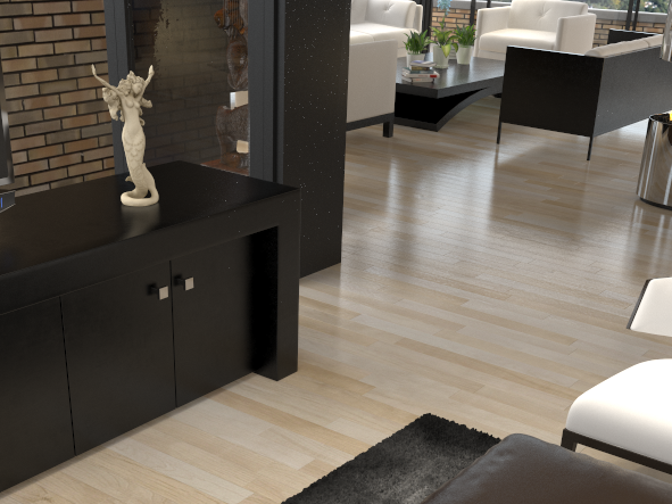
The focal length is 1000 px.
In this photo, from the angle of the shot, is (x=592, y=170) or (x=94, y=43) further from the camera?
(x=592, y=170)

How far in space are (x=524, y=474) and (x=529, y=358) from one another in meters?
1.90

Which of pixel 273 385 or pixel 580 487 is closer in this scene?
pixel 580 487

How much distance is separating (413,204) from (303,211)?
165 centimetres

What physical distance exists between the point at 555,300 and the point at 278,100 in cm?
162

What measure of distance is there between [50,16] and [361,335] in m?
1.75

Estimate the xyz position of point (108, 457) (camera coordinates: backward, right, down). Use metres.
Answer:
(-3.30, -0.76, 0.68)

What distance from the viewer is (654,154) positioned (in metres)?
6.61

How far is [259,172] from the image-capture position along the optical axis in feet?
15.8

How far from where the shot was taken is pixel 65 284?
2967 millimetres

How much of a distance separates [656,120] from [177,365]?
4253mm

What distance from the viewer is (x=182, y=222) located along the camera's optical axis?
332 cm

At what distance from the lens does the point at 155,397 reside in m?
3.49

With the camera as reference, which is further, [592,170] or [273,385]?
[592,170]

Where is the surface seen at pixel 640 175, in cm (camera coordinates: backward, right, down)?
(-677, 201, -49)

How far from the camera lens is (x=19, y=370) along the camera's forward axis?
9.83 ft

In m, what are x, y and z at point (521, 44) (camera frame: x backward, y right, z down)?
(-10.79, 1.91, -2.09)

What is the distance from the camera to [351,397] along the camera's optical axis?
3804 millimetres

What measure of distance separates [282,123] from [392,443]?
1846mm

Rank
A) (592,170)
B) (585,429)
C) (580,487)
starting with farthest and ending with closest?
1. (592,170)
2. (585,429)
3. (580,487)

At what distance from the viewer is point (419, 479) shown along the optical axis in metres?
3.20

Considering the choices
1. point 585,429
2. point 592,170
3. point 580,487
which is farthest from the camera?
point 592,170

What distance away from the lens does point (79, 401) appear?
3209 mm
